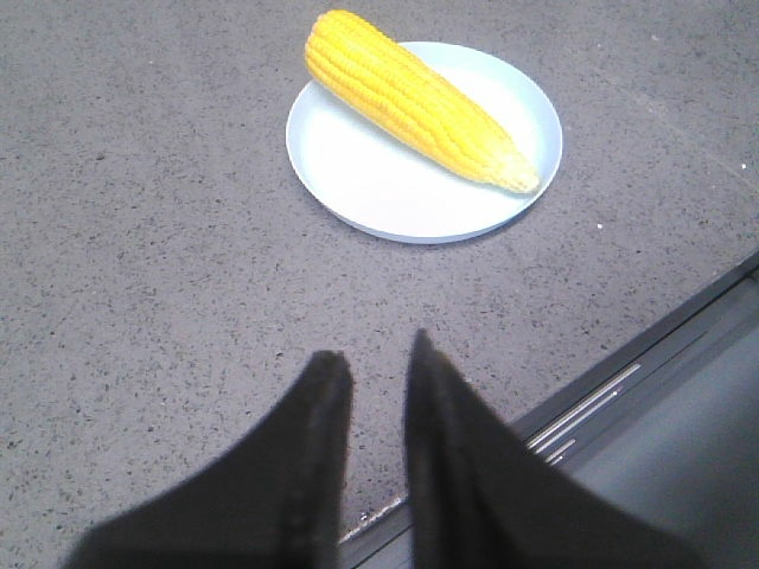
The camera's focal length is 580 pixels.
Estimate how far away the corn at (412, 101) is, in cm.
37.8
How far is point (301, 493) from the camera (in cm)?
7.5
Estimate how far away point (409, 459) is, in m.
0.119
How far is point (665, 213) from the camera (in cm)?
37.2
